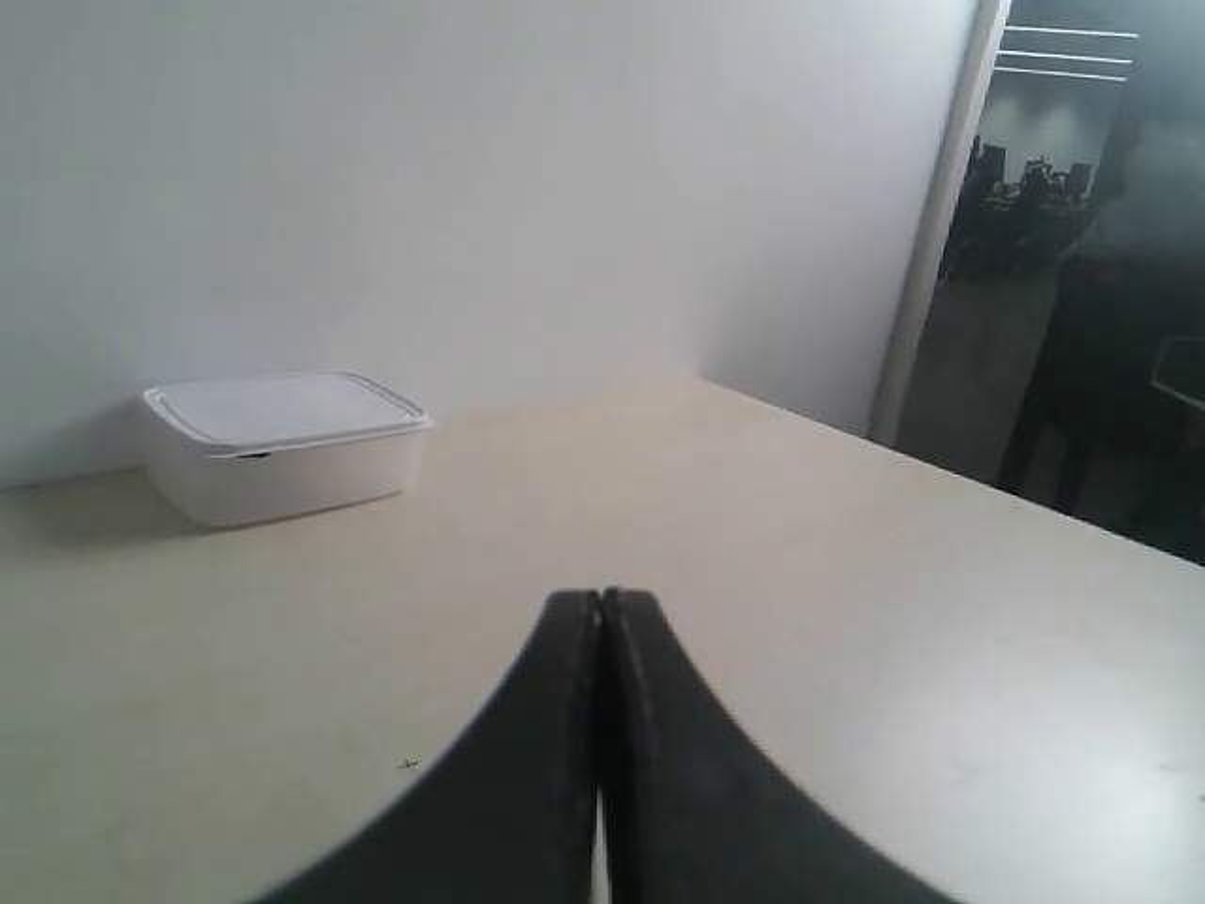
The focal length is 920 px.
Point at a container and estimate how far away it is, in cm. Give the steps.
Pixel: (281, 441)
Opposite edges: (143, 460), (422, 437)
Span in pixels = sqrt((422 - 143)^2 + (460 - 437)^2) = 280 px
Physical span ≈ 19.6 cm
Depth = focal length * physical span / span in pixels = 920 * 19.6 / 280 = 64.4 cm
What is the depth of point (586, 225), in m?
0.940
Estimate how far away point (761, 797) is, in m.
0.073
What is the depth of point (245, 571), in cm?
58.3
